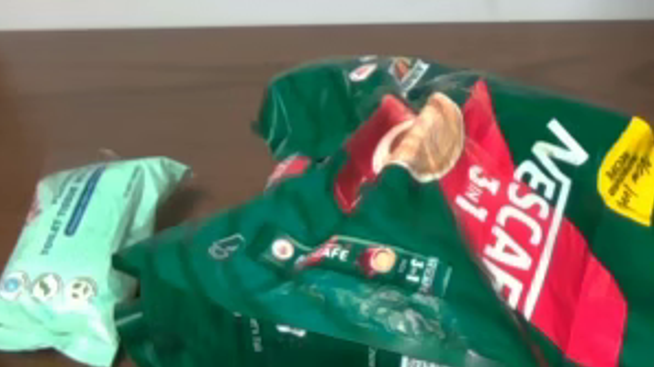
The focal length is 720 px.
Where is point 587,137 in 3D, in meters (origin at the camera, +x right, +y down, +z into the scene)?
(0.127, -0.022, 0.334)

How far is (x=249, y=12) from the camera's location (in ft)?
2.163

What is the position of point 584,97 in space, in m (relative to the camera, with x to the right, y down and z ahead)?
(0.179, -0.059, 0.474)

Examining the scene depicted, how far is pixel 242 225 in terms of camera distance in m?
0.278

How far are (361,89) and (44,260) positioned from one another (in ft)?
0.553

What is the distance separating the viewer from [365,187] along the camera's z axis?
27.3 cm

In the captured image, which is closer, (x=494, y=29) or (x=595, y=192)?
(x=595, y=192)

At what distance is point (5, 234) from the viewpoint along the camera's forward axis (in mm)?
455

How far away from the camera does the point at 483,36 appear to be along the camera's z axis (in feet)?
1.893

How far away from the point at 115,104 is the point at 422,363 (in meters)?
0.413

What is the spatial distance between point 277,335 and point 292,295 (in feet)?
0.047

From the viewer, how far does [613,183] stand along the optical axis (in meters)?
0.331

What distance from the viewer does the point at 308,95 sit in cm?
36.6

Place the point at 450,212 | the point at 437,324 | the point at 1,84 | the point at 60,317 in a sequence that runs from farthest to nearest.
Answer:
the point at 1,84 > the point at 60,317 > the point at 450,212 > the point at 437,324

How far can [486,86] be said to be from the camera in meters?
0.334

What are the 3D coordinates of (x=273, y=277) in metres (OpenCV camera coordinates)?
(-0.018, 0.033, 0.255)

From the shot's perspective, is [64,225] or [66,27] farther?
[66,27]

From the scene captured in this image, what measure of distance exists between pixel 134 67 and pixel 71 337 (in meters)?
0.327

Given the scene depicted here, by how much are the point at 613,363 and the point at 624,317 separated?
24mm

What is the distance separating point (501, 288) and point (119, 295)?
0.184 m

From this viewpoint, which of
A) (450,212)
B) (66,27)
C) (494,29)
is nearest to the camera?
(450,212)

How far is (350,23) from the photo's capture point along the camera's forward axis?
0.639m

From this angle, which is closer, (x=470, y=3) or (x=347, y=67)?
(x=347, y=67)
